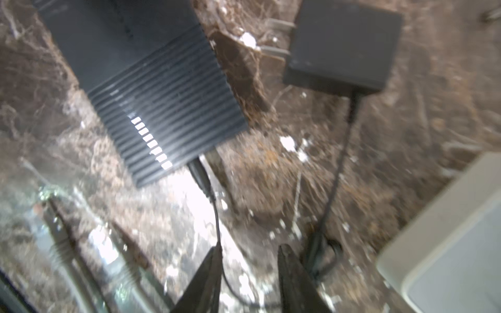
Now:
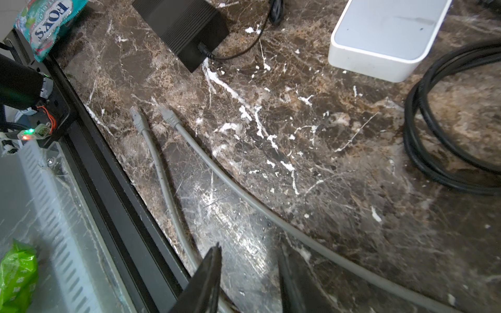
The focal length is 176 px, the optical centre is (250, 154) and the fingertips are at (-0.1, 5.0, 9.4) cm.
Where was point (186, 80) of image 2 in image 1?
[154, 191]
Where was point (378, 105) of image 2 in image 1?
out of view
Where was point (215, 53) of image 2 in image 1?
[217, 158]
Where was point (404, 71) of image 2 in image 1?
out of view
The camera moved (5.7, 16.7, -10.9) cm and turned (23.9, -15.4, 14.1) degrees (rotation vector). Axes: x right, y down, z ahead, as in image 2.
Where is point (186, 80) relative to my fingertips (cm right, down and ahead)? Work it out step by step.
In image 1: (154, 191)
Lens distortion: small
Corrected for the turn = (154, 191) rotated by (-23.9, 15.4, -14.1) degrees = (217, 292)
Parallax in y = 292 − 80 = 212 px
Pixels from centre = 292 − 154 = 138 px
Depth = (focal length × move down − pixels from centre × move ahead) / parallax = (176 × 16.7 − 138 × (-10.9)) / 212 = (2939.2 − (-1504.2)) / 212 = 4443.4 / 212 = 21.0 cm
Right of the camera ≈ -7.5 cm
Down from the camera ≈ -8.2 cm
From the fingertips = (right, down, depth) − fingertips = (-7.5, -8.2, 21.0) − (-0.1, 5.0, 9.4) = (-7.4, -13.2, 11.6) cm
Between the fingers? no
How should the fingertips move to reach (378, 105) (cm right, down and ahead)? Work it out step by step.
In image 1: out of view, so can't triangulate
Depth by eye ≈ 14.8 cm
Right of the camera ≈ 10.7 cm
Down from the camera ≈ -3.9 cm
From the fingertips = (right, down, depth) − fingertips = (10.7, -3.9, 14.8) − (-0.1, 5.0, 9.4) = (10.8, -8.9, 5.4) cm
Between the fingers? no
